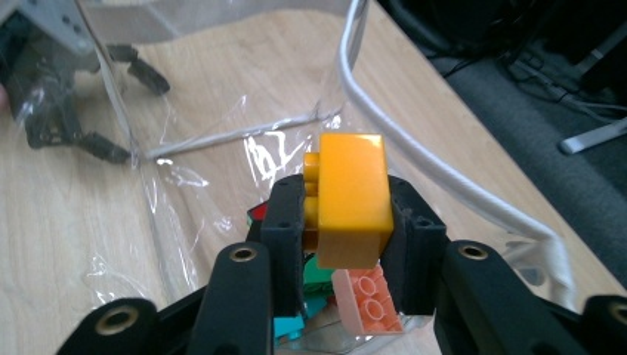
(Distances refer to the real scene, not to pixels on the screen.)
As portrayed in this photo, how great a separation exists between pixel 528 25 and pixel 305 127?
1.693m

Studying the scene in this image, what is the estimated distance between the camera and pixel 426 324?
282mm

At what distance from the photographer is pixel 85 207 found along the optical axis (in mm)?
281

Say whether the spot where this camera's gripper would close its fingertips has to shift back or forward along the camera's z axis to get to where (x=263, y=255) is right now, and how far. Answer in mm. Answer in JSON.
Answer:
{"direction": "back", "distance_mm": 44}

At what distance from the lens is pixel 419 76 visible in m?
0.456

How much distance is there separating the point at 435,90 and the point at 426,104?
1.31 inches

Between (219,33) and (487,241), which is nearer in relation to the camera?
(487,241)

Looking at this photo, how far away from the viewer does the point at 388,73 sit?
1.464 ft

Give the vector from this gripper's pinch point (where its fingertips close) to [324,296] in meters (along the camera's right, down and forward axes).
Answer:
(0.000, 0.081, 0.131)

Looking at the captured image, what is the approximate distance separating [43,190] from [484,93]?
1.660 m

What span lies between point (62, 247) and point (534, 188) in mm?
495

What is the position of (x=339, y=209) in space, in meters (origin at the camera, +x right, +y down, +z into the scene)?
(0.007, 0.008, 0.086)

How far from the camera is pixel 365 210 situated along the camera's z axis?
86 mm

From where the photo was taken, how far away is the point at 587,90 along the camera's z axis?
1.654 m

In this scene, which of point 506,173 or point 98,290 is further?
point 506,173

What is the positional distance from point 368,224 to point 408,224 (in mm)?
11

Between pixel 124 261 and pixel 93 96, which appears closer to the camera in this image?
pixel 124 261

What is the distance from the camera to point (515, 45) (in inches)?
60.95

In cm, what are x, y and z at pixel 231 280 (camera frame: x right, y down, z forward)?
(-1.5, 1.9, 6.1)

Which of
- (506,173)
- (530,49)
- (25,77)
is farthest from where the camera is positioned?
(530,49)

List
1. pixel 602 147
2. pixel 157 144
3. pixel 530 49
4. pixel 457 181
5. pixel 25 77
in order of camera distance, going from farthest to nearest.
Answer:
pixel 530 49 > pixel 602 147 > pixel 157 144 > pixel 25 77 > pixel 457 181

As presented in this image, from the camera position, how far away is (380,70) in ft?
1.465

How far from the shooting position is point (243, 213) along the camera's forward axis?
0.305m

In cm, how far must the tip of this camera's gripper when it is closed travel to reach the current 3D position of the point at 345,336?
19.7

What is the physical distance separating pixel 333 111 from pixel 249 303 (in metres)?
0.352

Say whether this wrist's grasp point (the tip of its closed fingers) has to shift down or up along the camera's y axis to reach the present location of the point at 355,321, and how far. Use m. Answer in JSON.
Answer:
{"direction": "down", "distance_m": 0.079}

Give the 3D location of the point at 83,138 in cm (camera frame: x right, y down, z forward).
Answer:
(-19.4, -3.4, 27.0)
